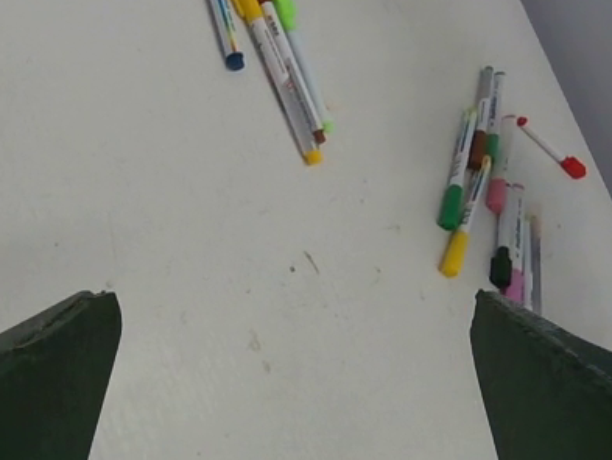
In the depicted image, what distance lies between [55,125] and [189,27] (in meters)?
0.115

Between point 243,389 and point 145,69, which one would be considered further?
point 145,69

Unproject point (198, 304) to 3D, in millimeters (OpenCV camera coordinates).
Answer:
(-53, 37, 300)

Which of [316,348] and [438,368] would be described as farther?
[438,368]

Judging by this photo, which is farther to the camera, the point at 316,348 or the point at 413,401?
the point at 413,401

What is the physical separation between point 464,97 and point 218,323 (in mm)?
352

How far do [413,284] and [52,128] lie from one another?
248 millimetres

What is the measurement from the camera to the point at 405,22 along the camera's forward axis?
0.528 metres

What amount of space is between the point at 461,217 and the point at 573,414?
1.273ft

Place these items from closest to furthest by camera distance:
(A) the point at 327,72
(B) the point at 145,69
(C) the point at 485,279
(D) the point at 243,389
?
(D) the point at 243,389
(B) the point at 145,69
(A) the point at 327,72
(C) the point at 485,279

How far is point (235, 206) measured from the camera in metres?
0.336

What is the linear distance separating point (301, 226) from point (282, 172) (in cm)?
3.5

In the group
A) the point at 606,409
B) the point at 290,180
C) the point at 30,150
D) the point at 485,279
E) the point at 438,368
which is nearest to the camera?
the point at 606,409

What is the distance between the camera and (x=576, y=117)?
29.25 inches

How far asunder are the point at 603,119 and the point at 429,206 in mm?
390

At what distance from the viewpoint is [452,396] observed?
1.320 feet

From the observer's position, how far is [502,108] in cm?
59.5

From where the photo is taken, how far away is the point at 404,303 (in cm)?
40.2

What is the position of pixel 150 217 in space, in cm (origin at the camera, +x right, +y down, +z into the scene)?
(-7.7, -0.6, 29.8)

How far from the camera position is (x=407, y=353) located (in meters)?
0.387

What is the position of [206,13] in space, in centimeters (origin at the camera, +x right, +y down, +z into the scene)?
(-6.1, -13.3, 37.2)

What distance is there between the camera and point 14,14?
286 millimetres

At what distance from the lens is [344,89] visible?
439 millimetres
